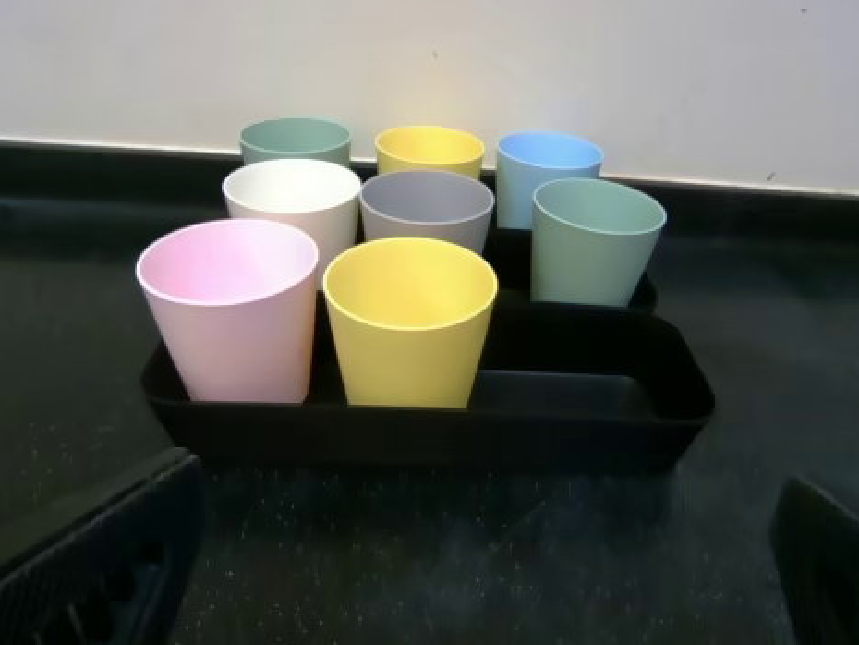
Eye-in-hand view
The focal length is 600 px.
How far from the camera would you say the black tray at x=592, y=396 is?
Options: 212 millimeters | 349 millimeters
349 millimeters
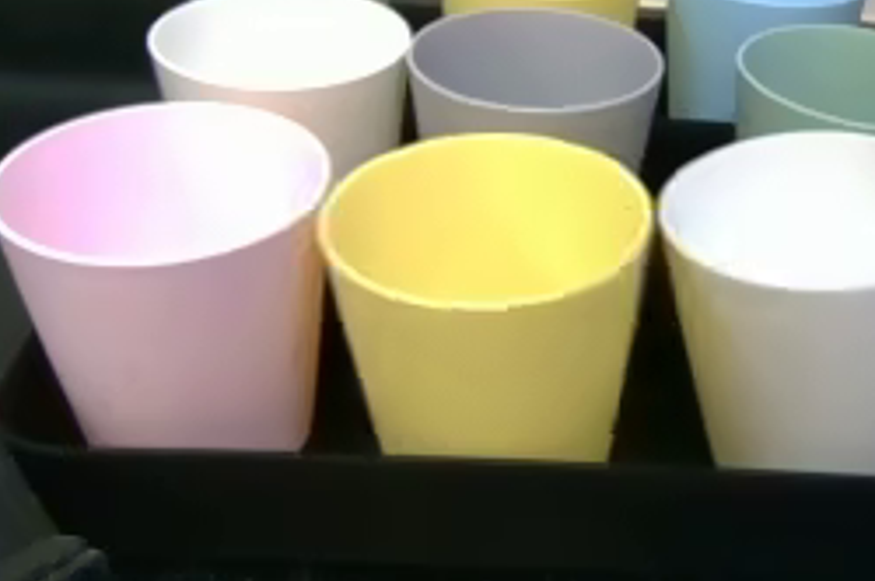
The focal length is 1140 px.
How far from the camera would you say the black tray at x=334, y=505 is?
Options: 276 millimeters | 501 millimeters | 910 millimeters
276 millimeters
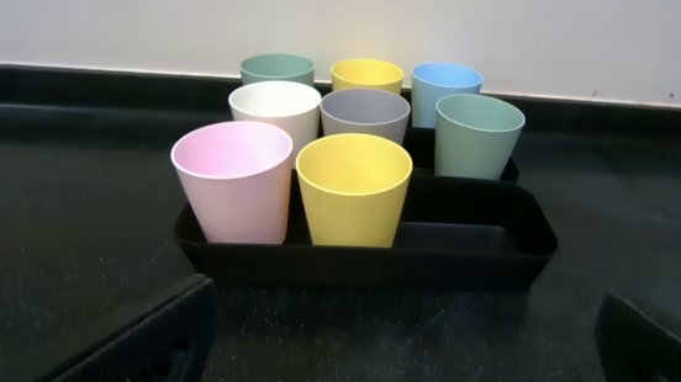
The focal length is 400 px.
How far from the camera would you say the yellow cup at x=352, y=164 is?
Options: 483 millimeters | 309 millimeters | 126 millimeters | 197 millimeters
309 millimeters
